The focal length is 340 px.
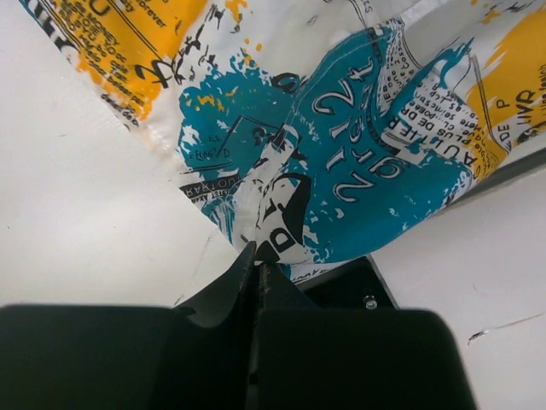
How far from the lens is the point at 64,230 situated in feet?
0.89

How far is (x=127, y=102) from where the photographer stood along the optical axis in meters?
0.20

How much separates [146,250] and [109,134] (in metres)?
0.10

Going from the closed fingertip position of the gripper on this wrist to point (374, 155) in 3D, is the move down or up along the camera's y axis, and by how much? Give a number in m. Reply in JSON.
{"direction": "up", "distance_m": 0.044}

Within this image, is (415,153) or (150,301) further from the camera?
(150,301)

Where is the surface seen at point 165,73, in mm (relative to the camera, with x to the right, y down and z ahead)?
(-62, -78, 193)

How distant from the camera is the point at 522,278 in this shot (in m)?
0.28

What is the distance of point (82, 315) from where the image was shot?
34 millimetres

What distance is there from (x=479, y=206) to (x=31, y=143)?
330mm

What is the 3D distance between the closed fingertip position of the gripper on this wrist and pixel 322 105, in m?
0.09

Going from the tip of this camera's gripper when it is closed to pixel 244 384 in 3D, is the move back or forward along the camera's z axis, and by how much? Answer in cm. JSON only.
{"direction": "back", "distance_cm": 8.2}

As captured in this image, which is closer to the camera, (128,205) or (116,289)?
(128,205)

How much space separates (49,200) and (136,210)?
68mm

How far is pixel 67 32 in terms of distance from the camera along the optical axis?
0.19 metres

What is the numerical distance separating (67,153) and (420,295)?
0.995ft

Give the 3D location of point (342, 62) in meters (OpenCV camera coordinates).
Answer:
(0.038, -0.079, 0.182)

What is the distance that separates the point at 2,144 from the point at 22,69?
0.06 metres

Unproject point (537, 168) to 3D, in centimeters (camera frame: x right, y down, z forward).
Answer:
(18.7, -2.8, 23.4)

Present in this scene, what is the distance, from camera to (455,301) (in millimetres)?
293

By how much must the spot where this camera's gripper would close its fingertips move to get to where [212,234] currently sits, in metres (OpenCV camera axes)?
(-0.042, 0.004, 0.119)

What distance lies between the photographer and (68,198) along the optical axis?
25.6cm

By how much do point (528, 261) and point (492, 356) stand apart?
11.7 cm

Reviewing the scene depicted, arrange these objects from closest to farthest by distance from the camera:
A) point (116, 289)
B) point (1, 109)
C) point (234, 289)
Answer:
1. point (234, 289)
2. point (1, 109)
3. point (116, 289)

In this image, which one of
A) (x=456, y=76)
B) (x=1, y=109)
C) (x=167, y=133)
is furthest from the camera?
(x=1, y=109)

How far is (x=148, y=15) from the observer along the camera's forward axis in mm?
184

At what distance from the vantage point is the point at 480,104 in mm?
171

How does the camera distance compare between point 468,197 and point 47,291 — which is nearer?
point 468,197
